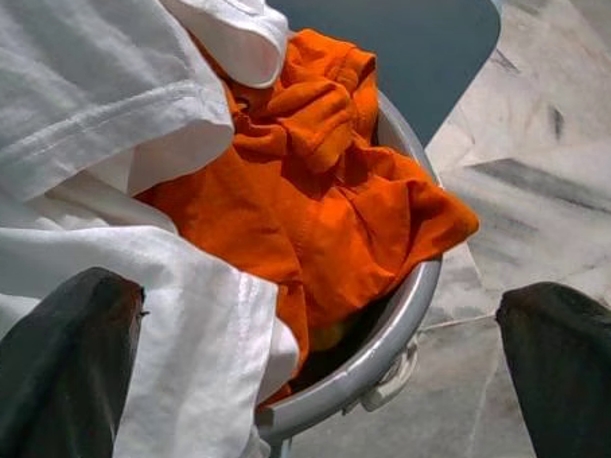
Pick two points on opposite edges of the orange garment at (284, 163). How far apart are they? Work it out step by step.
Actual span ≈ 14.1 cm
Opposite edges: (227, 88), (382, 294)
Span in the image = √((382 - 227)² + (294 - 88)²) = 258 px
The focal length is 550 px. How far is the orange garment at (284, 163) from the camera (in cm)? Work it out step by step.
Distance = focal length × actual span / span in the image = 550 × 14.1 / 258 = 30.1 cm
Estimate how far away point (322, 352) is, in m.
0.312
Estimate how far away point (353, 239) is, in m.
0.314
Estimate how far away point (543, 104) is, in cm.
128.4
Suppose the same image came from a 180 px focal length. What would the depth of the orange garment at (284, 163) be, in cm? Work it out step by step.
Distance = focal length × actual span / span in the image = 180 × 14.1 / 258 = 9.8 cm
